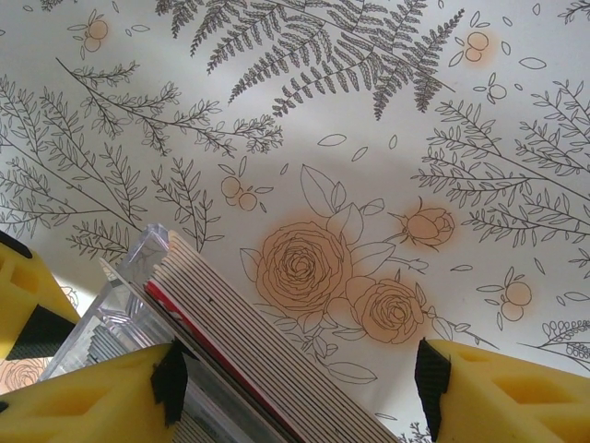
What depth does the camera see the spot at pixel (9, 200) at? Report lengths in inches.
6.9

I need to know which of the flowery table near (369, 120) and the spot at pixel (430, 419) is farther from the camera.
flowery table near (369, 120)

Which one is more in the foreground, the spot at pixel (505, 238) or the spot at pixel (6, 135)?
spot at pixel (505, 238)

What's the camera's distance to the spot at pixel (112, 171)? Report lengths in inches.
6.7

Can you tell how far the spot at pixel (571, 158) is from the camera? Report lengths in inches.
5.8

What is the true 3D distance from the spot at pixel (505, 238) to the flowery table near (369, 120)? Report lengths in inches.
3.0

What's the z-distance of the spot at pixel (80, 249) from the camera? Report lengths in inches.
6.7

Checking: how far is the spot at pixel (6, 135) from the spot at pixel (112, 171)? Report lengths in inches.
2.4

